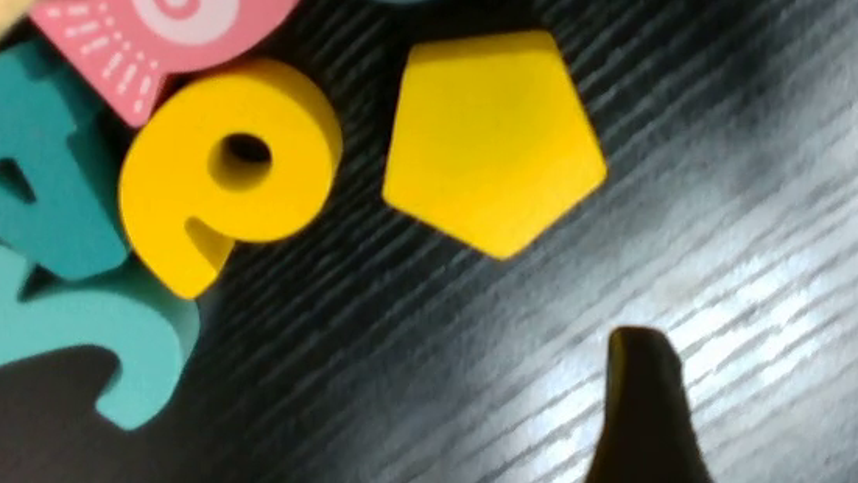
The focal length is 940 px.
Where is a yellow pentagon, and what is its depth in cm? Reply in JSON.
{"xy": [494, 153], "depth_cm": 15.0}
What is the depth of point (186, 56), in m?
0.142
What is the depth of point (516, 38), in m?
0.151
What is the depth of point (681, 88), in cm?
15.8
